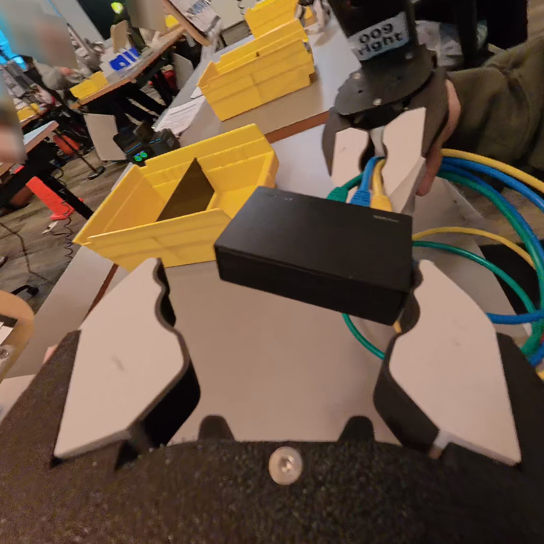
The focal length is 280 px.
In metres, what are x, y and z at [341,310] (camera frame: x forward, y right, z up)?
(0.118, 0.031, -0.017)

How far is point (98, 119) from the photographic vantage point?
2.952 metres

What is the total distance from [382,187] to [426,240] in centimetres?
17.2

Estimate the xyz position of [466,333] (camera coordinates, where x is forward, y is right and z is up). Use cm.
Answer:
(7.7, 5.7, -1.8)

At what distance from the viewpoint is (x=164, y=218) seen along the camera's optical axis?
1.471 ft

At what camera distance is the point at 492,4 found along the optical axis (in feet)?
2.507

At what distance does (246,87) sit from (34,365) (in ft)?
2.457

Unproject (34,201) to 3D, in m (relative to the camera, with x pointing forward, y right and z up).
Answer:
(3.987, -3.177, 0.953)

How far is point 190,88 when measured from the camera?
1230 millimetres

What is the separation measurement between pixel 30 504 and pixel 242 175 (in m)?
0.534

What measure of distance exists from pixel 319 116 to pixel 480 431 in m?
0.658

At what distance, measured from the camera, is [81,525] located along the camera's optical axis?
1.73 inches

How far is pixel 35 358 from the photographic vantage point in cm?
49.0

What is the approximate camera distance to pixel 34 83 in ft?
10.793

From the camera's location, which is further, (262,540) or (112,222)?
(112,222)

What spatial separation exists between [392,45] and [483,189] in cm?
13.2

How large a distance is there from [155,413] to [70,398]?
20mm

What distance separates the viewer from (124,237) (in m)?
0.428

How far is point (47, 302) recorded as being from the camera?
59.1 centimetres

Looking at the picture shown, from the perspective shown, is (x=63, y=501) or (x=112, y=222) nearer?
(x=63, y=501)
